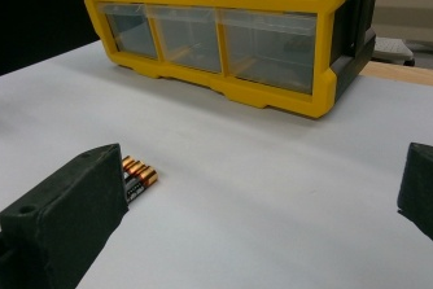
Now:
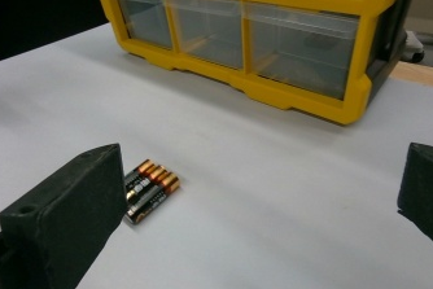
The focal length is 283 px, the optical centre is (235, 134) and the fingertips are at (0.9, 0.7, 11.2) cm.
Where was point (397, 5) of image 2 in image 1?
[357, 5]
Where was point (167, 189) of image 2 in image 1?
[145, 181]
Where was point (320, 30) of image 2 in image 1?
[286, 29]
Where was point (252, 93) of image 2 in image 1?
[231, 95]
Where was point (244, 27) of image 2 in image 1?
[219, 32]
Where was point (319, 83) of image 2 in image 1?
[293, 81]
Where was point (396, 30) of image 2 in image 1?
[357, 28]
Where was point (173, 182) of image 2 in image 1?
[150, 175]
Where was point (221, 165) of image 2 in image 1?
[198, 159]
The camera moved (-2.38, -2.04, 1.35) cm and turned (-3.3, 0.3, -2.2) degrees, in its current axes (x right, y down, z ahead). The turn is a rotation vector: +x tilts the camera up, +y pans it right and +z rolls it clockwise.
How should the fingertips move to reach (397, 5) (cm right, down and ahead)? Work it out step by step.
In image 1: (357, 5)
Lens distortion: small
Corrected for the turn = (357, 5) rotated by (3.3, -0.3, 2.2) degrees = (364, -10)
Shift in x = 364 − 397 = -33 px
Pixels from centre = 364 − 235 = 129 px
Depth = (focal length × move right − pixels from centre × move ahead) ÷ shift = (283 × (-2.38) − 129 × 1.35) ÷ (-33) = (-673.54 − 174.15) ÷ (-33) = -847.69 ÷ (-33) = 25.7 cm
Right of the camera ≈ 14.9 cm
Down from the camera ≈ -11.8 cm
From the fingertips = (right, down, depth) − fingertips = (14.9, -11.8, 25.7) − (0.9, 0.7, 11.2) = (14.0, -12.5, 14.5) cm
If I closed now, would that point be between the fingertips? no
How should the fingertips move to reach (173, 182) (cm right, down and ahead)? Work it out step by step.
In image 1: (150, 175)
Lens distortion: small
Corrected for the turn = (150, 175) rotated by (3.3, -0.3, 2.2) degrees = (148, 155)
Shift in y = 155 − 182 = -27 px
Pixels from centre = 155 − 134 = 21 px
Depth = (focal length × move down − pixels from centre × move ahead) ÷ shift = (283 × (-2.04) − 21 × 1.35) ÷ (-27) = (-577.32 − 28.35) ÷ (-27) = -605.67 ÷ (-27) = 22.4 cm
Right of the camera = (x − centre x) × depth ÷ focal length = (173 − 235) × 22.4 ÷ 283 = -4.9 cm
Down from the camera = (y − centre y) × depth ÷ focal length = (182 − 134) × 22.4 ÷ 283 = 3.8 cm
From the fingertips = (right, down, depth) − fingertips = (-4.9, 3.8, 22.4) − (0.9, 0.7, 11.2) = (-5.8, 3.1, 11.2) cm
If I closed now, would that point be between the fingertips? no
